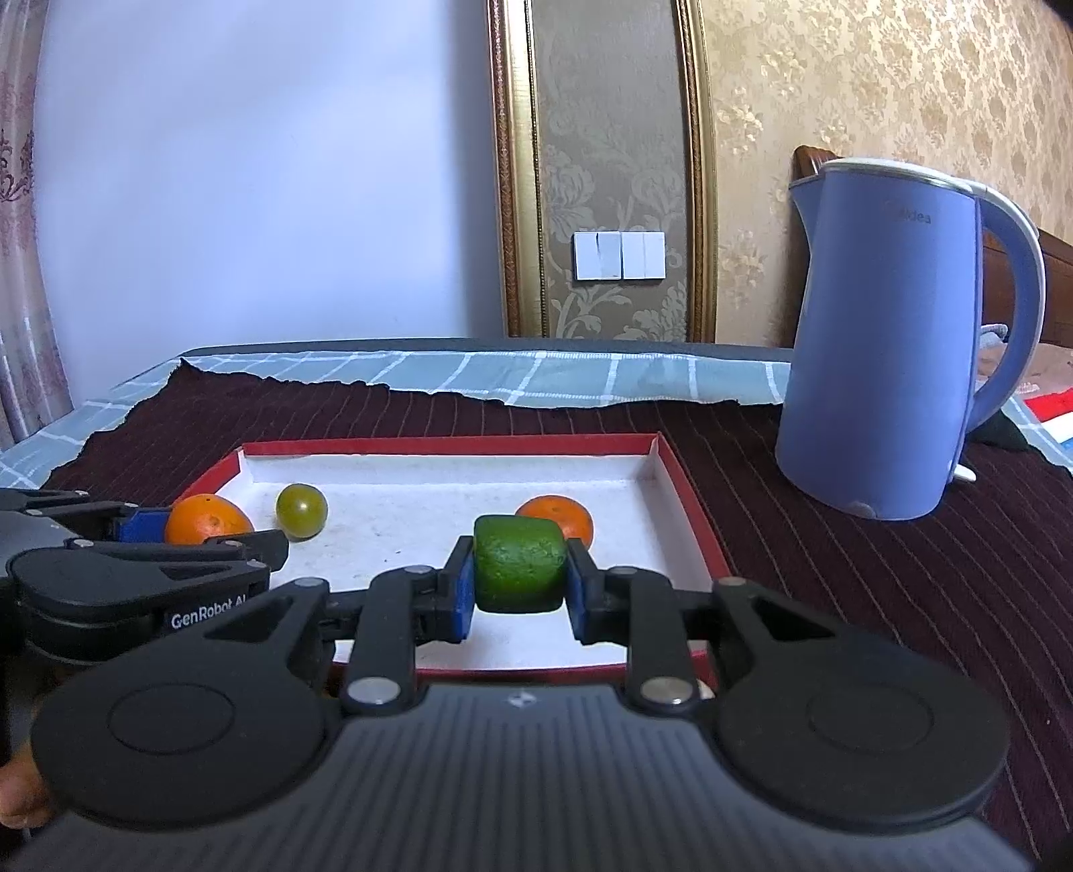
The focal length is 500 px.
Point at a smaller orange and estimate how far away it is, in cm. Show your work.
Position in the image: (579, 519)
Endpoints: (529, 500), (594, 530)
Span in the image = sqrt((594 - 529)^2 + (530 - 500)^2) = 72 px
Physical span ≈ 3.7 cm
Distance from the camera = focal length * physical span / span in the image = 500 * 3.7 / 72 = 25.7 cm
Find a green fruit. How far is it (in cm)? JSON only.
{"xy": [520, 555], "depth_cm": 12.5}
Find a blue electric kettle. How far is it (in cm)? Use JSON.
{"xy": [880, 407], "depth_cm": 25.1}
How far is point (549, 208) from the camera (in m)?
0.826
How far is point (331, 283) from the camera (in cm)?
95.0
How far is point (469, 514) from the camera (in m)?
0.308
